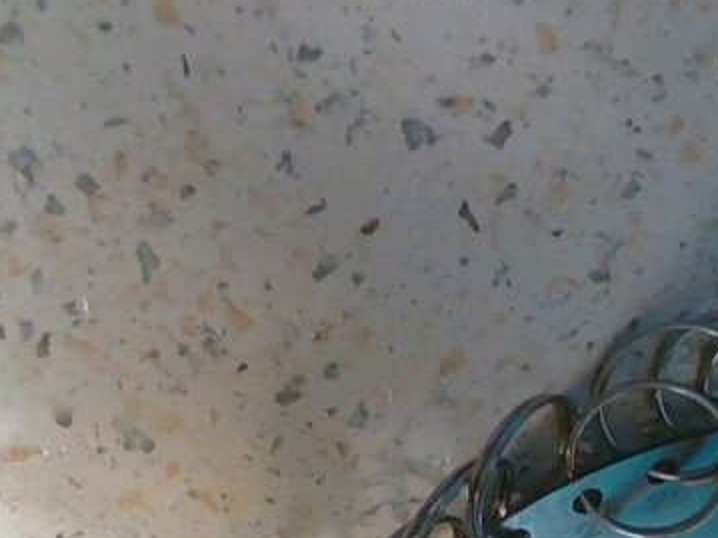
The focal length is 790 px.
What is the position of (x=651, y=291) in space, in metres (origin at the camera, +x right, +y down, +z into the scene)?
(0.039, 0.003, 0.103)

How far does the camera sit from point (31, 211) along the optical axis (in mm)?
81

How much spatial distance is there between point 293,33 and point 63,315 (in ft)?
0.126

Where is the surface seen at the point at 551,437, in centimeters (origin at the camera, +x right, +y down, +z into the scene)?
(2.7, 2.4, 10.7)

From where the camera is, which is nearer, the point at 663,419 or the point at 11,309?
the point at 11,309

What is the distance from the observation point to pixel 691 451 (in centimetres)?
10.7

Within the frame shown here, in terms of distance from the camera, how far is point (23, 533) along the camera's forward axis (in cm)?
9.3

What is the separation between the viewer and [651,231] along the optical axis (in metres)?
0.100

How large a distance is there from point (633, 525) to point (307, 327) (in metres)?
0.056

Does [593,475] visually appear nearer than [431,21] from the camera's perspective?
No

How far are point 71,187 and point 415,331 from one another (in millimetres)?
42

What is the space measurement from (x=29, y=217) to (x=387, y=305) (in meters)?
0.040

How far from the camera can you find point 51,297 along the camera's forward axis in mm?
85

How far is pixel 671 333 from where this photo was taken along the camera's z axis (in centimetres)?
10.6

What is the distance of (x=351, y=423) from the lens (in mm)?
99

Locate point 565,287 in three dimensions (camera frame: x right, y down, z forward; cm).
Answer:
(2.7, 0.2, 10.0)

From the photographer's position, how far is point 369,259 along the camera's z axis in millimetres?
92

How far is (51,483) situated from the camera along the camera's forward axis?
0.092 meters

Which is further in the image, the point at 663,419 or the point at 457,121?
the point at 663,419

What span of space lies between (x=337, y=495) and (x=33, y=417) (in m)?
0.038

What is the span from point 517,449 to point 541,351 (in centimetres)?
1.5
